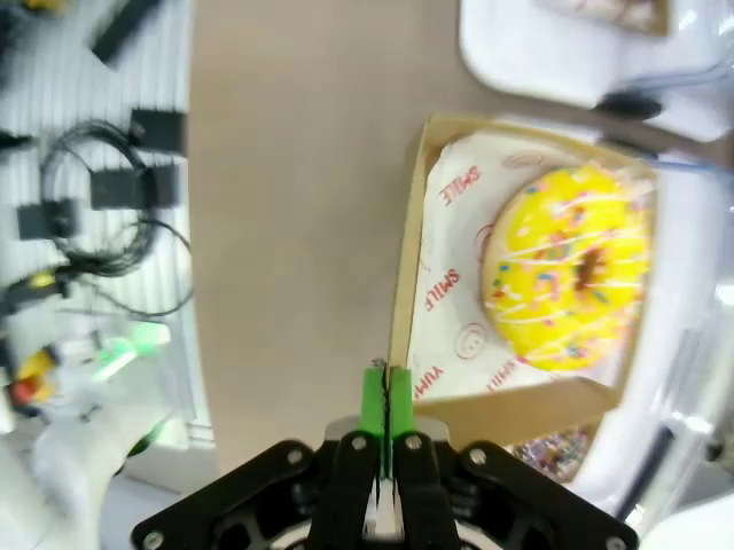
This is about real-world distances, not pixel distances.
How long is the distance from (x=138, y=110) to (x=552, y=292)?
54.5cm

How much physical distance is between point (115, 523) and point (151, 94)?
1923mm

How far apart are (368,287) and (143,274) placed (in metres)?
0.364

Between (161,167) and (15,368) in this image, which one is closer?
(161,167)

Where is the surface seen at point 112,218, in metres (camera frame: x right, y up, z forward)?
(-0.366, 0.096, 0.514)

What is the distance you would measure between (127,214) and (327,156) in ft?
1.114

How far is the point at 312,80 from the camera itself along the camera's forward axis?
332 mm

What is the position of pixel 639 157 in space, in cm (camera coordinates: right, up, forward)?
(26.3, 12.4, 33.0)

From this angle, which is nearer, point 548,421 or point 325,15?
point 548,421

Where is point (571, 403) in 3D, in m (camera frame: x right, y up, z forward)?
(0.109, -0.063, 0.198)

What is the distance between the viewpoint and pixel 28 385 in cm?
52.6

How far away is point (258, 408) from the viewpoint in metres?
0.440

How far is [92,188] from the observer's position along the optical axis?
1.627 feet

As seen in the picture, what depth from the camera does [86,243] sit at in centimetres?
52.9

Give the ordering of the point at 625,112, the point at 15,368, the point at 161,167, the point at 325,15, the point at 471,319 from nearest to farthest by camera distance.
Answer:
the point at 471,319 < the point at 625,112 < the point at 325,15 < the point at 161,167 < the point at 15,368

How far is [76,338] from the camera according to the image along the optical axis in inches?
22.05

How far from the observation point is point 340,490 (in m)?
0.085

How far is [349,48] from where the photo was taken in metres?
0.321

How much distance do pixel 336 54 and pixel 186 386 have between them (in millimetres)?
531

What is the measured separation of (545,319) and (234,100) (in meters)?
0.320

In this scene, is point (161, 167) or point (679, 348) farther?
point (161, 167)

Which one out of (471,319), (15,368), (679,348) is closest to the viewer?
(471,319)

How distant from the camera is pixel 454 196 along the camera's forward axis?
155 mm
